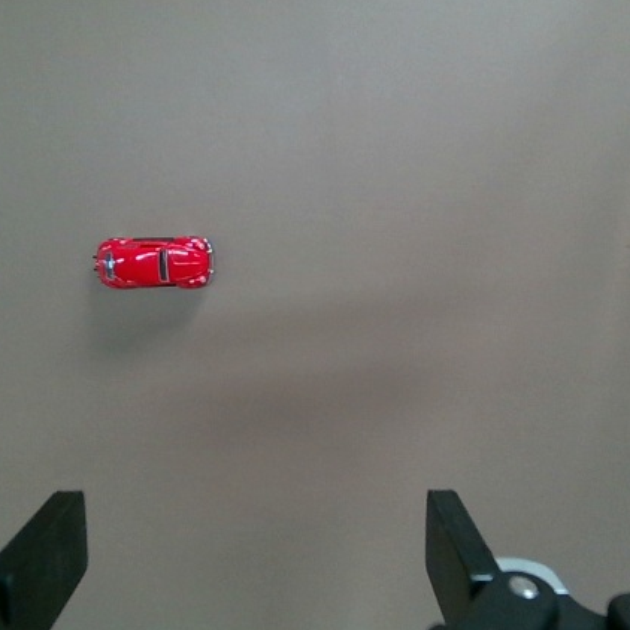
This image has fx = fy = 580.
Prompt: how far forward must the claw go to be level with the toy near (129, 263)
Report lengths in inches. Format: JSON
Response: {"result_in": 13.6}

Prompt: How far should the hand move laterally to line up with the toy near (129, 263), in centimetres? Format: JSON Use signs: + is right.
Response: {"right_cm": -13.4}

